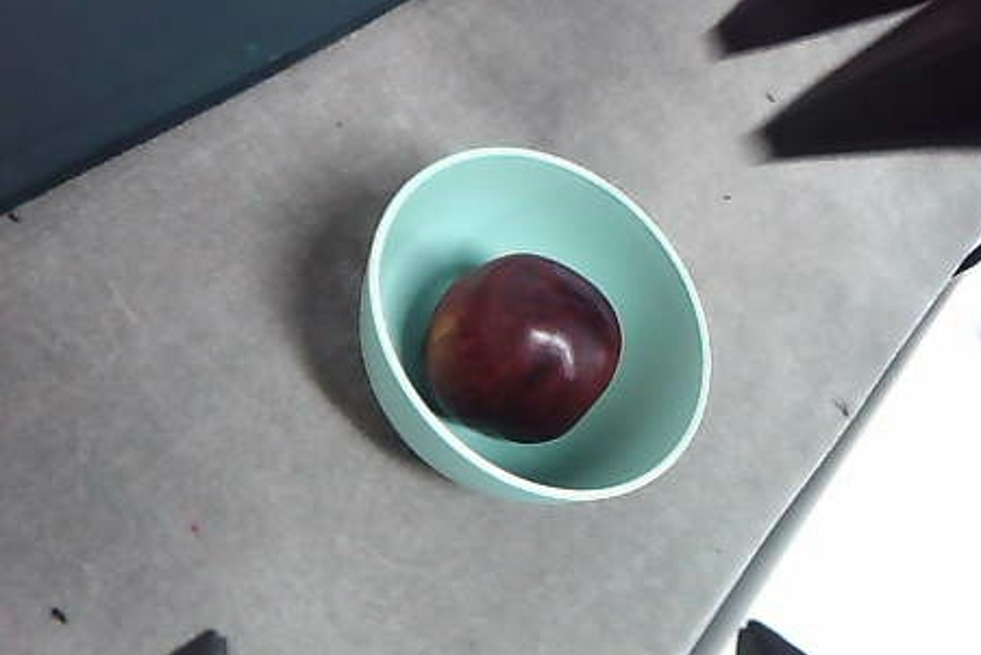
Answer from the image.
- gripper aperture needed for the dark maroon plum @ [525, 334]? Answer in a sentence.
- The real width of the dark maroon plum @ [525, 334] is roughly 6 centimetres.
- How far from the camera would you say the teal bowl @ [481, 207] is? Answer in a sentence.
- The teal bowl @ [481, 207] sits 35 centimetres from the camera.
